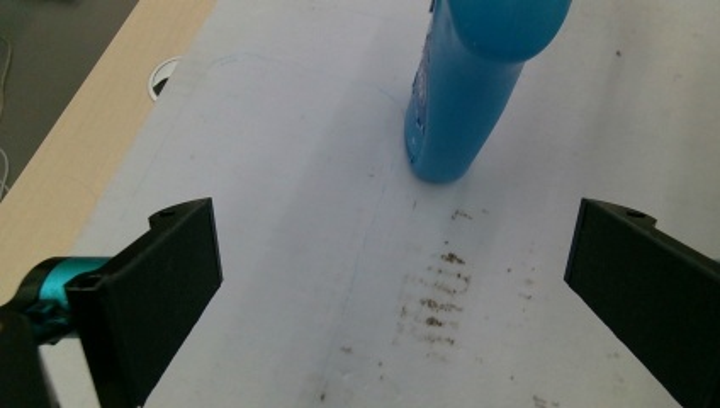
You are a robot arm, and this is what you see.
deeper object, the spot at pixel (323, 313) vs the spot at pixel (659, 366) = The spot at pixel (323, 313)
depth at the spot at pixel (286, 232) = 26.7 cm
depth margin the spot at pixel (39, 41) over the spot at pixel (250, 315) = 87.5 cm
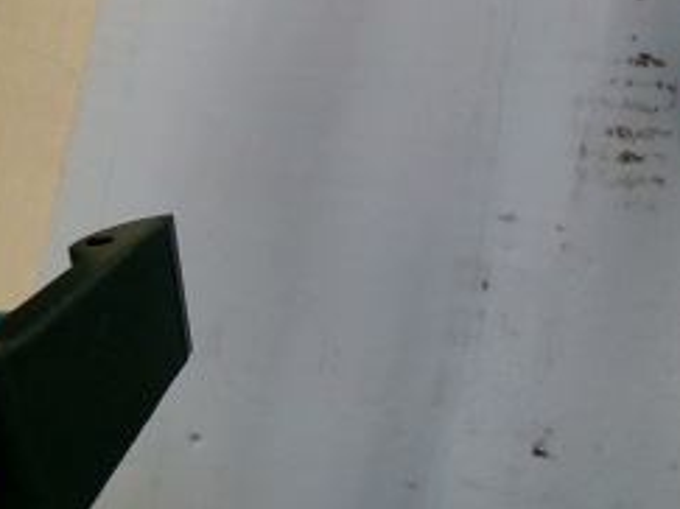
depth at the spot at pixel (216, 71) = 29.4 cm
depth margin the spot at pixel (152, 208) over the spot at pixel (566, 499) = 4.3 cm
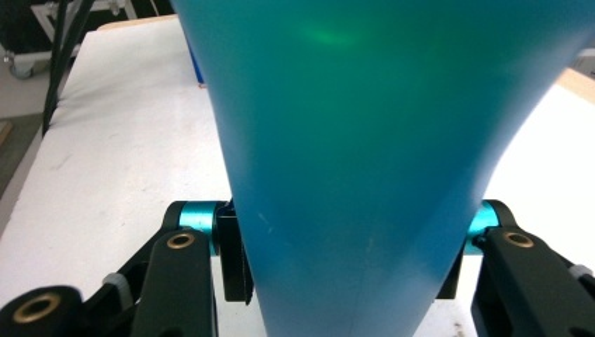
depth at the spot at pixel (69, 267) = 18.4 cm
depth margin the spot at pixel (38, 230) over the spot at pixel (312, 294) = 13.1 cm
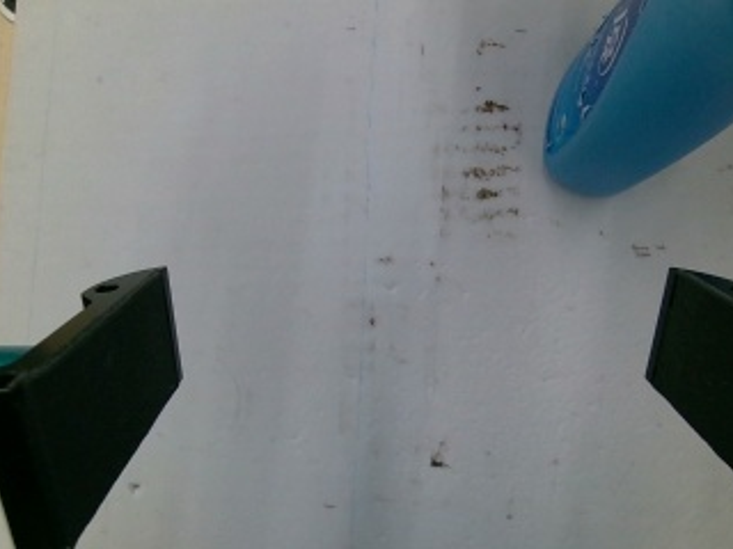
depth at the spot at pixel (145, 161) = 26.5 cm
